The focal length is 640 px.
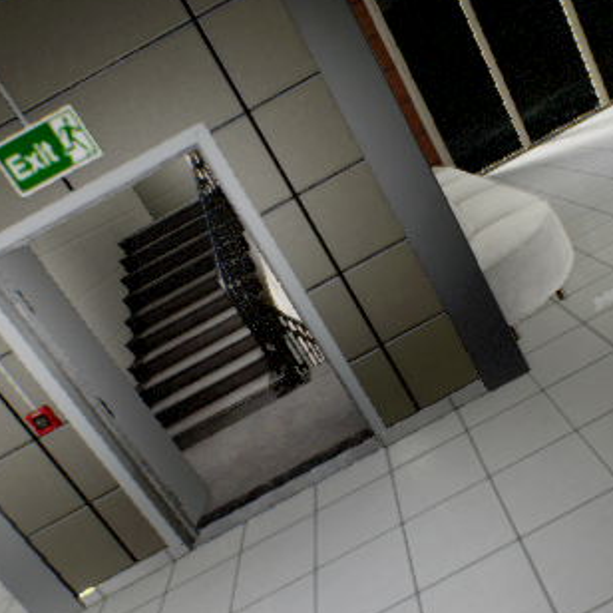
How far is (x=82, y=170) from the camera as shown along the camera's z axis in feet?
11.6

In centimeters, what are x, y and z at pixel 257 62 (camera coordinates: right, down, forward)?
(-23, -126, 336)

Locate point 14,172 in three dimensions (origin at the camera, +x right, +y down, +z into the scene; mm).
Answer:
(-1448, -688, 3523)

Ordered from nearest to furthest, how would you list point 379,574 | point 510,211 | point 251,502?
point 379,574 < point 251,502 < point 510,211

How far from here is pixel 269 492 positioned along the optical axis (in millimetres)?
4287

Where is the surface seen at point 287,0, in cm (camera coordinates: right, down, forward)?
(-7, -154, 325)

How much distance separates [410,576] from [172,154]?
7.92 feet

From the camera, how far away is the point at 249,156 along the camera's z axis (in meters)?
3.50

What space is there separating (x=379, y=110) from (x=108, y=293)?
4563 millimetres

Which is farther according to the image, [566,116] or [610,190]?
[566,116]

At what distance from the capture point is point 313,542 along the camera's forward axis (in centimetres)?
350

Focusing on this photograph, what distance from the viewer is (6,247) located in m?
3.68

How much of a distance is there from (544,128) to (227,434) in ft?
23.0

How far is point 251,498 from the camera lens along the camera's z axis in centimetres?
435

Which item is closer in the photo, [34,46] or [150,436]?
[34,46]

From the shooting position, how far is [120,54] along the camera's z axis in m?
3.38

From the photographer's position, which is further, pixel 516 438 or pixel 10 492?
pixel 10 492

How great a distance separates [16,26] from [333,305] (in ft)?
6.86

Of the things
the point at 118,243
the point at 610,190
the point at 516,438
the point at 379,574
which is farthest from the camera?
the point at 118,243

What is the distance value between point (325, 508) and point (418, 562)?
940mm

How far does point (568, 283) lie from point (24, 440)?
3739 millimetres

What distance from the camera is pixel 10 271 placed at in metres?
4.03

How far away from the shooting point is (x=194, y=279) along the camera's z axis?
24.0 ft
